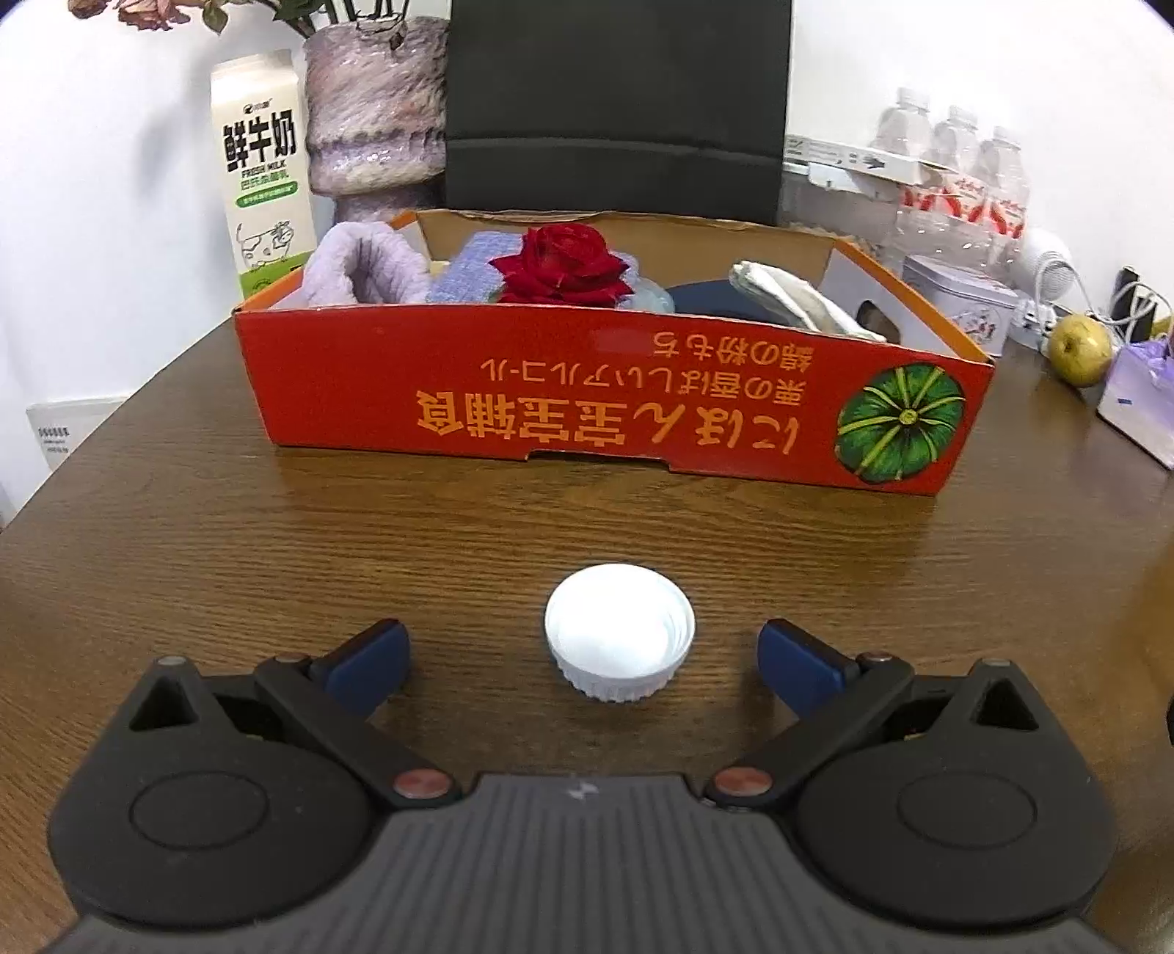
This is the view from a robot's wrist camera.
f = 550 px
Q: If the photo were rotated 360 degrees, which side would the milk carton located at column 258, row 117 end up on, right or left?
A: left
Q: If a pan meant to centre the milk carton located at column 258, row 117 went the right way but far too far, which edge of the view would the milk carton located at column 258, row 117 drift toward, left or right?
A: right
